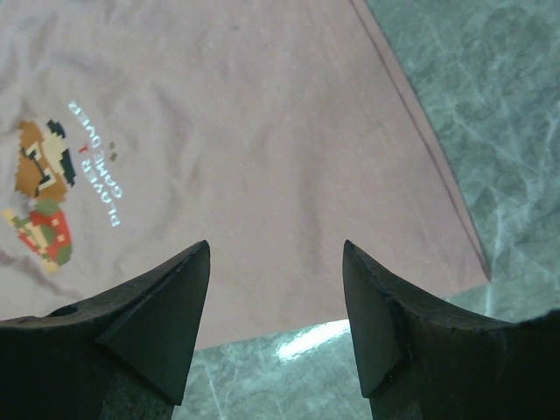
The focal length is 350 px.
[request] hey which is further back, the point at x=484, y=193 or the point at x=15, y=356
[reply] The point at x=484, y=193 lies farther out.
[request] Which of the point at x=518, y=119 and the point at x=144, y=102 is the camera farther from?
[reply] The point at x=144, y=102 is deeper.
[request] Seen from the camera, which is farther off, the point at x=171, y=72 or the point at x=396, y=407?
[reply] It's the point at x=171, y=72.
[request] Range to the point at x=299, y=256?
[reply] 30.0 cm, roughly.
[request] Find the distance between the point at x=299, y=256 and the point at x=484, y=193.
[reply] Approximately 15.0 cm.
